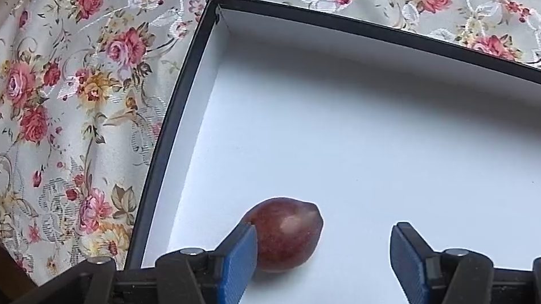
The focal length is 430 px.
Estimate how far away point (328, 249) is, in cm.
20.5
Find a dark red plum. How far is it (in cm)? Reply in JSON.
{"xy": [287, 232], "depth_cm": 18.1}
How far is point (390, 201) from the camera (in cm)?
21.0
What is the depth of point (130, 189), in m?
0.212
